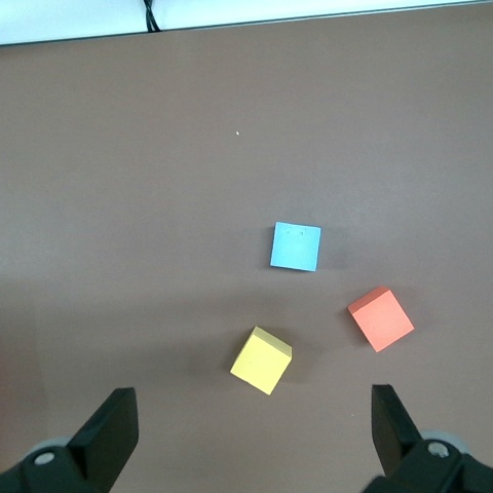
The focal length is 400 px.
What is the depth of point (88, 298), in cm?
59.7
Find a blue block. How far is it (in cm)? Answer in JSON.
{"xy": [296, 248], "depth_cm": 53.2}
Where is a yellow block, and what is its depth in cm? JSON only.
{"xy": [260, 359], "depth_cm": 53.1}
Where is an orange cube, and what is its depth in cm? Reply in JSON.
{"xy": [381, 319], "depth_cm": 53.6}
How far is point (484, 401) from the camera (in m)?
0.586
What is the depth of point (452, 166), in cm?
58.5
